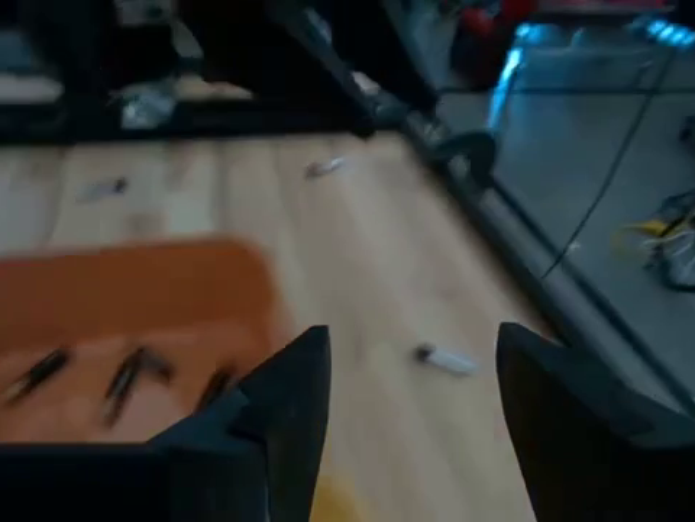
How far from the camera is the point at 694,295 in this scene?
171.6 cm

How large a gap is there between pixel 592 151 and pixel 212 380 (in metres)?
2.706

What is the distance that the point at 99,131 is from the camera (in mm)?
516

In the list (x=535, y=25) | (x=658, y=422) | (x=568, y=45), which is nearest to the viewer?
(x=658, y=422)

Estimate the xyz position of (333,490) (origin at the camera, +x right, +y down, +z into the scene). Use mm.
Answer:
(-8, 135, 276)

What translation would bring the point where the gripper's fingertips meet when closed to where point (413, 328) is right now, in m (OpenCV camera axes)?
(0.040, 0.035, 0.268)

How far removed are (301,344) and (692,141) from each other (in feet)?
11.333

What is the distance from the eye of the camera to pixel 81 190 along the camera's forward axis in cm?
45.7

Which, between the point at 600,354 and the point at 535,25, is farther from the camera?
the point at 535,25

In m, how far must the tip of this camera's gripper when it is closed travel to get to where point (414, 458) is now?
0.218

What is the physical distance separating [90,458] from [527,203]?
220.9cm

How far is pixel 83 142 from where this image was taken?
515 mm

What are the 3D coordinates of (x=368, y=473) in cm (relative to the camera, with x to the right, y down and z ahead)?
(1.3, 12.9, 28.7)

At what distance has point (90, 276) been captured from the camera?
0.300m

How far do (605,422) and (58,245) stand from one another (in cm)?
43.8

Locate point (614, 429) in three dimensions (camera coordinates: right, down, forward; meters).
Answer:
(0.035, 0.022, 0.060)

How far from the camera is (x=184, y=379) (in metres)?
0.317

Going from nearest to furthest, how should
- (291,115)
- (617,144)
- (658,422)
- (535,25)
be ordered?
1. (658,422)
2. (291,115)
3. (617,144)
4. (535,25)

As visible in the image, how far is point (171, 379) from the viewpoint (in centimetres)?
31.5

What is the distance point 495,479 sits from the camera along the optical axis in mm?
292

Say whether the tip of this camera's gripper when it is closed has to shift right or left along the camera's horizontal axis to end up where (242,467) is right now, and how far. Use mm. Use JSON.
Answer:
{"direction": "left", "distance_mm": 25}

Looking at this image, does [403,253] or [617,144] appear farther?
[617,144]

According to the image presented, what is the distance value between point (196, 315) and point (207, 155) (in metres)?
0.245

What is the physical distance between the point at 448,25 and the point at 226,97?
343.2 centimetres

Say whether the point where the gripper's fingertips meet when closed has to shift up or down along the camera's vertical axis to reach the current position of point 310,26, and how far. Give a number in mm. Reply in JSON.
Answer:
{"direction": "up", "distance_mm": 111}

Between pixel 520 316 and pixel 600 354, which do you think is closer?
pixel 600 354

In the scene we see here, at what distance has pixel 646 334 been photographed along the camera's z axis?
60.98 inches
